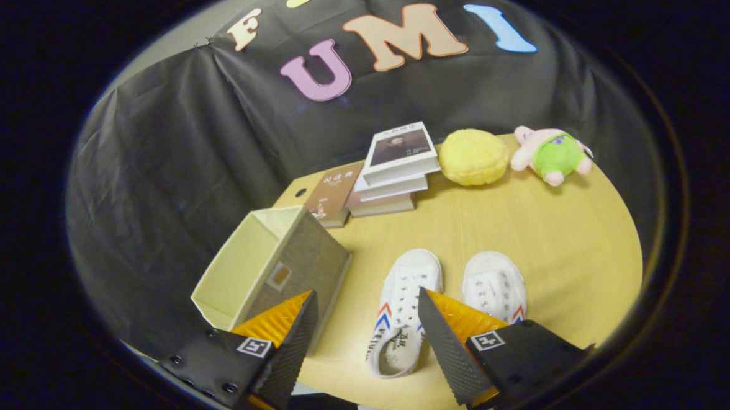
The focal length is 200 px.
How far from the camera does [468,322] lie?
0.266 ft

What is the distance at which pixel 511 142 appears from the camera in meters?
0.494

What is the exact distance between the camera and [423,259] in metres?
0.286

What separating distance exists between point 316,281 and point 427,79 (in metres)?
0.767

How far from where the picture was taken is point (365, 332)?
0.266m

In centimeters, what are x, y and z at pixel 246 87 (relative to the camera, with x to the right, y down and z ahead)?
(-60.5, -70.1, 74.0)

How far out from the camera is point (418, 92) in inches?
24.58

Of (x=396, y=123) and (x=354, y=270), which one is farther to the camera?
(x=396, y=123)

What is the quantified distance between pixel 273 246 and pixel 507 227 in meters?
0.503

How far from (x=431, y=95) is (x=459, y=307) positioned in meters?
0.762

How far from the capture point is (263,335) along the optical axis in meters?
0.073

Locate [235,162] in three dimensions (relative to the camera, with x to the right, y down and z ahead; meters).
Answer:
(-0.623, -0.243, 0.827)

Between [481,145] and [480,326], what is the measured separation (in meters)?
0.407

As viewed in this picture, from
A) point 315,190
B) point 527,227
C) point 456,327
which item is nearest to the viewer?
point 456,327

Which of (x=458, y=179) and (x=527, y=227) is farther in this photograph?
(x=458, y=179)

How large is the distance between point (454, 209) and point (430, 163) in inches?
4.69

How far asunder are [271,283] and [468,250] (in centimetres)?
31.3

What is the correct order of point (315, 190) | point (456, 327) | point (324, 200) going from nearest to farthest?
1. point (456, 327)
2. point (324, 200)
3. point (315, 190)

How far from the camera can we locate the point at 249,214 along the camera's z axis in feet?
1.364

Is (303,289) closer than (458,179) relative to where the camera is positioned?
Yes

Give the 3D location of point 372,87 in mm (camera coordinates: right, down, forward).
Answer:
(28, -527, 668)

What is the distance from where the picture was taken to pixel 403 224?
0.427m

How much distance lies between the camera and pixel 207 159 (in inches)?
27.49
